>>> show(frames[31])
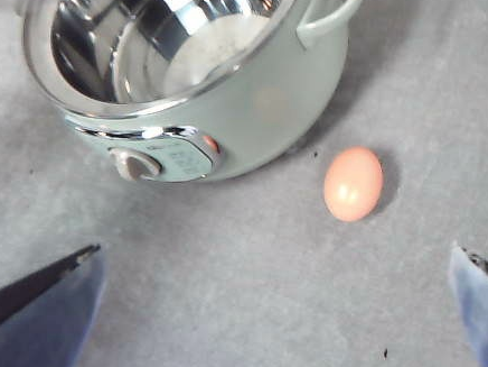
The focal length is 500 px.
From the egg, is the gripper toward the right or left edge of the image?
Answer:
Left
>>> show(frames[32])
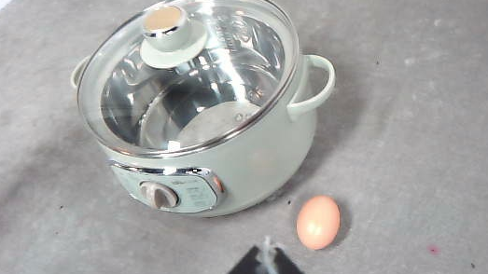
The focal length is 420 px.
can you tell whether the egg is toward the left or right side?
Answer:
Right
